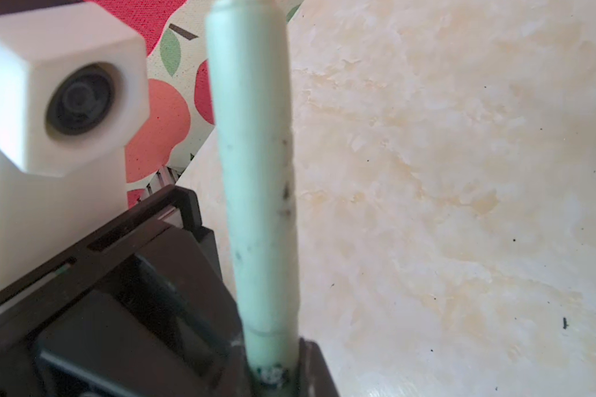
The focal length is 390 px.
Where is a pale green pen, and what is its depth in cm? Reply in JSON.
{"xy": [246, 25], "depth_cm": 5.6}
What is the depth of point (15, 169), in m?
0.100
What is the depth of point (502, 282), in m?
0.273
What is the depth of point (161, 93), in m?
0.603
